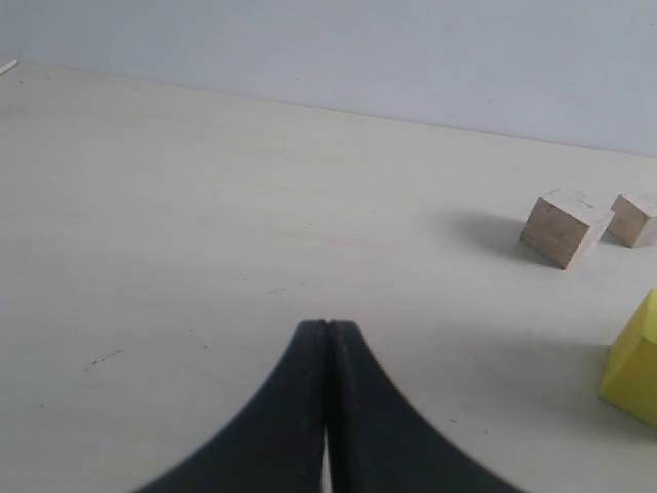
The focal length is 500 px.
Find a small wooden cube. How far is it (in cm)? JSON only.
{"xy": [565, 226], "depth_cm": 44.5}
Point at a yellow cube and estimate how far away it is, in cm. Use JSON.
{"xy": [630, 374], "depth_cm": 32.4}
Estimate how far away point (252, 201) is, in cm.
46.9
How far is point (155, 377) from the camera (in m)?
0.31
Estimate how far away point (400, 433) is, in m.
0.07
